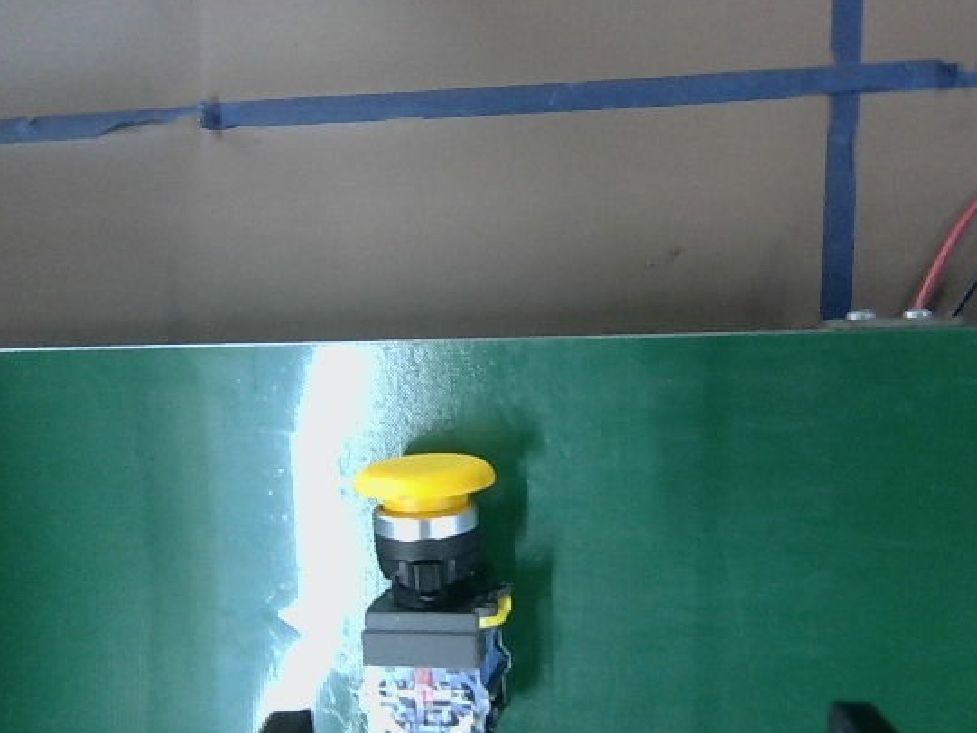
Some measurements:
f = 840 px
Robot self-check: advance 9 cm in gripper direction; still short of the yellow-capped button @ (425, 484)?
no
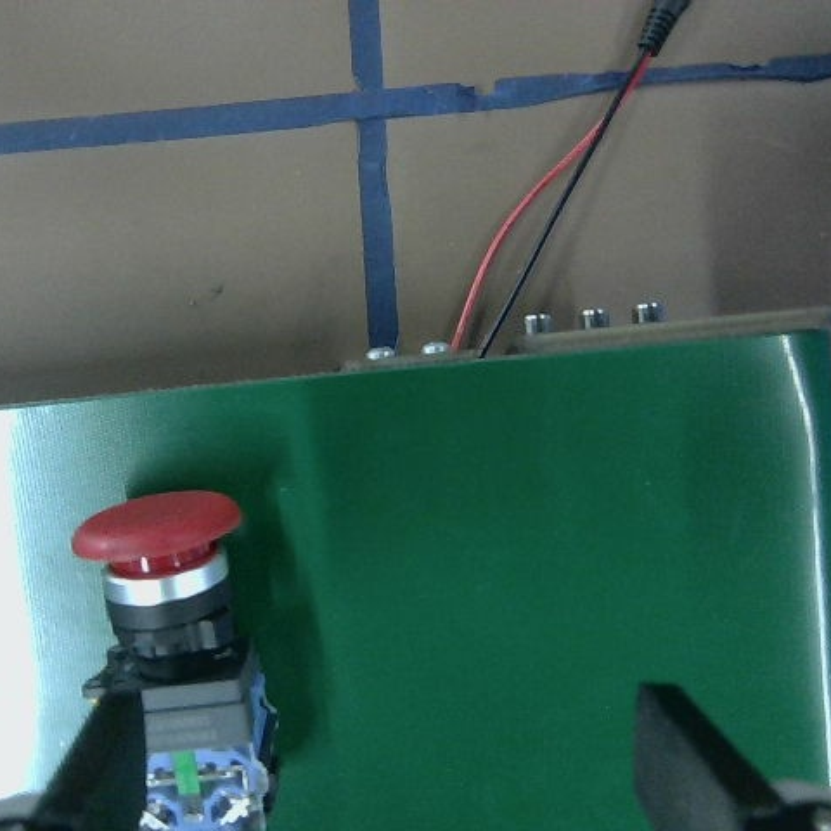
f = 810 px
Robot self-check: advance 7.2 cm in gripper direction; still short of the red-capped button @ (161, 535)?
no
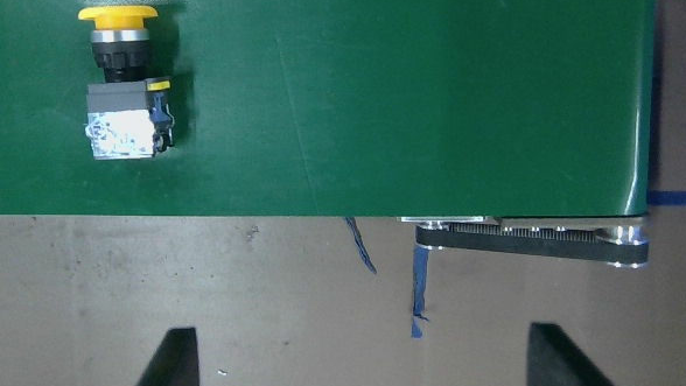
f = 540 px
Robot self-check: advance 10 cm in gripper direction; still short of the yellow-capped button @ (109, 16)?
yes
